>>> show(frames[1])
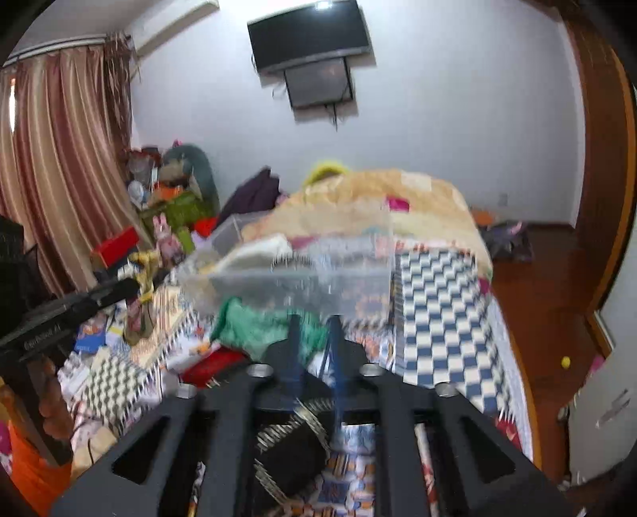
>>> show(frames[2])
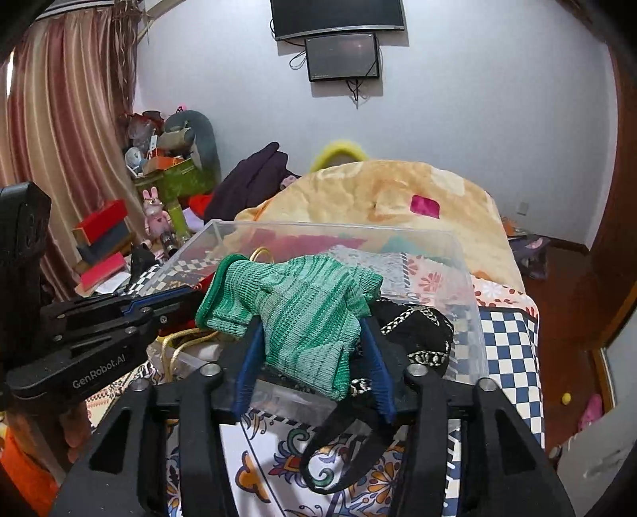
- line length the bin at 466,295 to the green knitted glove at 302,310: 11.2 cm.
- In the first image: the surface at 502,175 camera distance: 126.6 cm.
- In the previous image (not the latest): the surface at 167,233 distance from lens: 107.9 cm.
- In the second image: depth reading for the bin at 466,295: 14.1 cm.
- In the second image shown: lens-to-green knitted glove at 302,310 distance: 11.0 cm.
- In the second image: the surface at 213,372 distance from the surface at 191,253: 18.8 cm.
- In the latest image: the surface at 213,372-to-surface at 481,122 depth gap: 92.3 cm.
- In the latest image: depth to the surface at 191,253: 23.1 cm.
